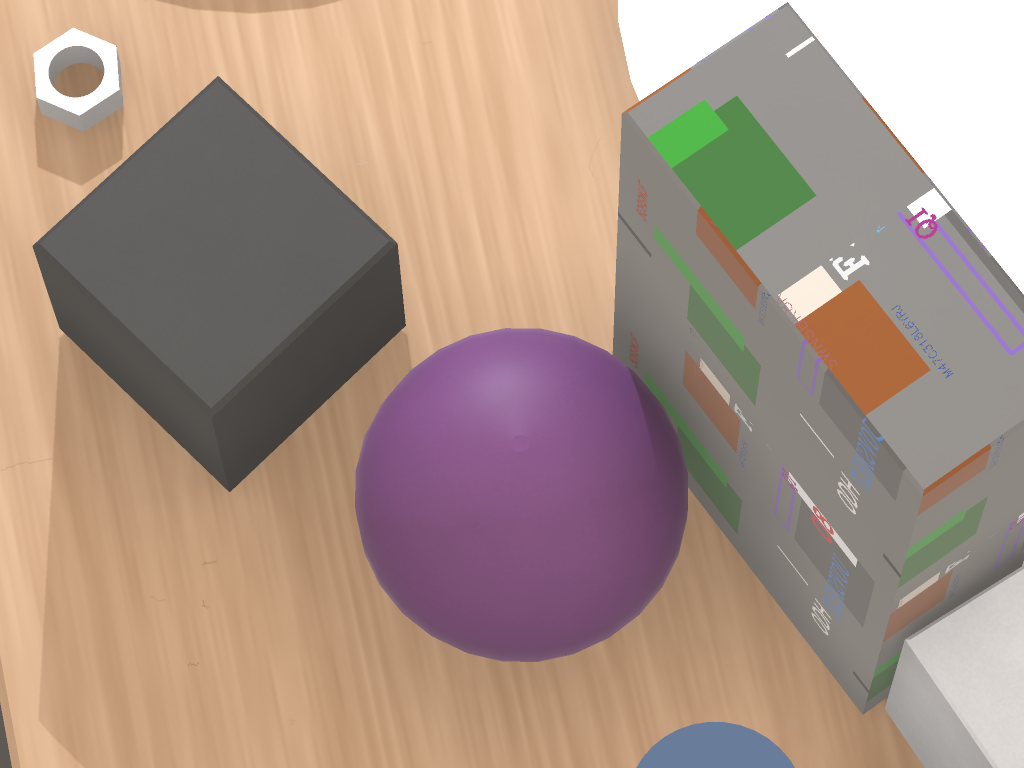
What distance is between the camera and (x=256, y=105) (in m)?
0.994

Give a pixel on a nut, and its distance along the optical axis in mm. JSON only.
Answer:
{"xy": [66, 56], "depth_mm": 992}

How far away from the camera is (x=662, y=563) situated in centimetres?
91.1

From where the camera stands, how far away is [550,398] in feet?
2.939

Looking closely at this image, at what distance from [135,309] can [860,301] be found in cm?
18.8

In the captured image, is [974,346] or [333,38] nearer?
[974,346]

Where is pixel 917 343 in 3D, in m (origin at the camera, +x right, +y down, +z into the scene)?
(0.076, -0.008, 0.799)

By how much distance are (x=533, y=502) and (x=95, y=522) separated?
0.123 m

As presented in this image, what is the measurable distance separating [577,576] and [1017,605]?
0.092m

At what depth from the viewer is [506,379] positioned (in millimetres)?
899

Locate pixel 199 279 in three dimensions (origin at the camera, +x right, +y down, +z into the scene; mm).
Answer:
(-68, -23, 920)

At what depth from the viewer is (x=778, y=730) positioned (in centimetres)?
94.5

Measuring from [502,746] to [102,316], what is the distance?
0.428 feet

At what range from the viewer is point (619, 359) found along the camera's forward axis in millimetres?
945

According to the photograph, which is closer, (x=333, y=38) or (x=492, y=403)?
(x=492, y=403)

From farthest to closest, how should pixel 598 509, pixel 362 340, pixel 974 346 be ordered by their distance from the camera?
pixel 362 340 → pixel 598 509 → pixel 974 346

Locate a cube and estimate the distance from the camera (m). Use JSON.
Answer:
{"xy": [223, 282], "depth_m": 0.920}

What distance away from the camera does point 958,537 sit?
0.844 metres

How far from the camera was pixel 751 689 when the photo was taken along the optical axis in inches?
37.31
